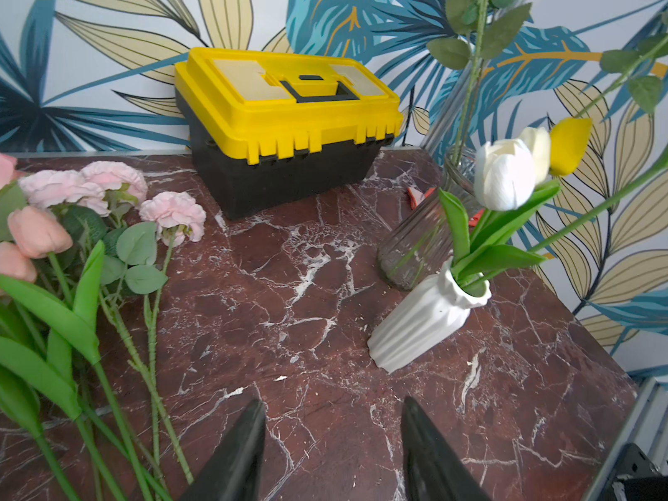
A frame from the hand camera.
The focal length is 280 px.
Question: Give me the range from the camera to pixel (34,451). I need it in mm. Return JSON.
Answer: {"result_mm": 243}

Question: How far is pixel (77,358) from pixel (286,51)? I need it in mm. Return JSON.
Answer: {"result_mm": 525}

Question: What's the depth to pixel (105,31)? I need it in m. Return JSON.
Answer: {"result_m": 0.373}

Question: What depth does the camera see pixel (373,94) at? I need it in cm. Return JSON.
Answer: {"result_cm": 49.6}

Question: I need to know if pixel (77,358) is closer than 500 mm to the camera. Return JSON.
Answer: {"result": true}

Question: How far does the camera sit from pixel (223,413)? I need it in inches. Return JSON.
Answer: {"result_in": 11.9}

